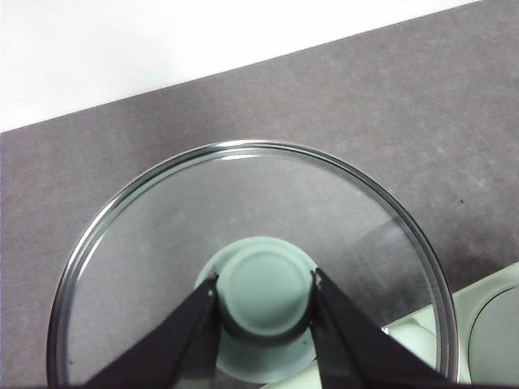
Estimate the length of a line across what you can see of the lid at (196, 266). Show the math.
Physical size ≈ 14.8 cm
Opposite edges: (64, 273), (433, 254)
Size in pixels = √((433 − 64)² + (273 − 254)²) = 369 px
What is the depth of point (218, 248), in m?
0.38
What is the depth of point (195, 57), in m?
0.47
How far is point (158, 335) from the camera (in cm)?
8.3
